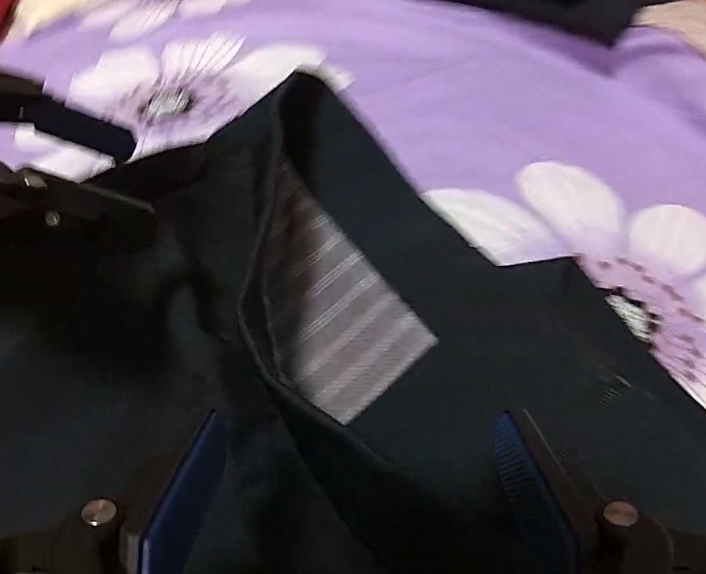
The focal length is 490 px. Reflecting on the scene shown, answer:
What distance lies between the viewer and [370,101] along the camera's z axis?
378 mm

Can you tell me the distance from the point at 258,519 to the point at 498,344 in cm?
12.5

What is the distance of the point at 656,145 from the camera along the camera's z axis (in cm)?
31.8

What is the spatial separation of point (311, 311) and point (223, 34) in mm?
401

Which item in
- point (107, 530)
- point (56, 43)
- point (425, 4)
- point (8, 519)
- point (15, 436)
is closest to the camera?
point (107, 530)

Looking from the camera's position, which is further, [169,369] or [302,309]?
[302,309]

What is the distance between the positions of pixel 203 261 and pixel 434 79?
0.277m

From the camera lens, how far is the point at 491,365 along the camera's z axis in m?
0.201

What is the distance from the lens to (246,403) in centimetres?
19.0

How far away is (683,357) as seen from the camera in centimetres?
23.7

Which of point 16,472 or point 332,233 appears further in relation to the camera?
point 332,233

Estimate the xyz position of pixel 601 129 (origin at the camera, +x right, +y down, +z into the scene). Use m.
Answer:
(0.204, -0.131, 0.348)

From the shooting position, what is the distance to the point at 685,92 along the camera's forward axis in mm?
296

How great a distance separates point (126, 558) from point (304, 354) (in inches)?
6.05

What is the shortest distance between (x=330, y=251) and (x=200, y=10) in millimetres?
472

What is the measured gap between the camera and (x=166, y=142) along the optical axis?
0.362 metres

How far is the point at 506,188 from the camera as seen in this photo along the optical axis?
1.043 feet

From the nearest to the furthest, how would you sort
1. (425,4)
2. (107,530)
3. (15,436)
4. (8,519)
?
1. (107,530)
2. (8,519)
3. (15,436)
4. (425,4)

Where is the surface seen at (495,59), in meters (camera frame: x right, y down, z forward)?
(0.129, -0.208, 0.395)

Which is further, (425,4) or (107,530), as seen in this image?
(425,4)

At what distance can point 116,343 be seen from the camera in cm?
21.1

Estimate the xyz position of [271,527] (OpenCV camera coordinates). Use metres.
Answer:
(-0.030, 0.087, 0.158)

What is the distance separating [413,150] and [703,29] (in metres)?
0.401
